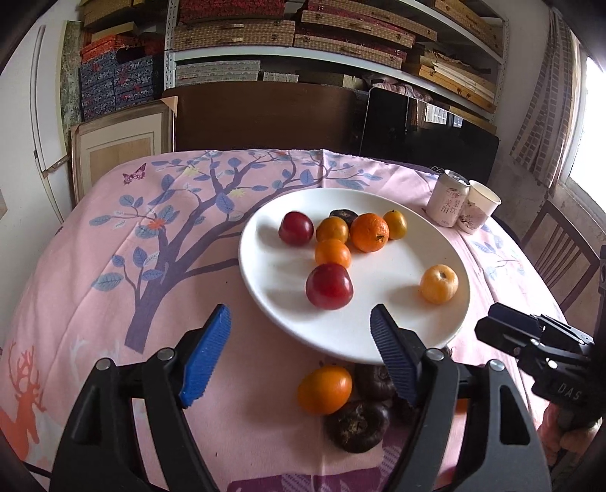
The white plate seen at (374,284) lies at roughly 236mm from the camera.
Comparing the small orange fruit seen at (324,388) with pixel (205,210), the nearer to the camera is the small orange fruit seen at (324,388).
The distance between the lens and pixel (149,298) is 193mm.
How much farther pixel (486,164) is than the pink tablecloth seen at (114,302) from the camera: 859mm.
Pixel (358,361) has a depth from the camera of 141mm.
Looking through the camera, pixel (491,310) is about 152mm away.
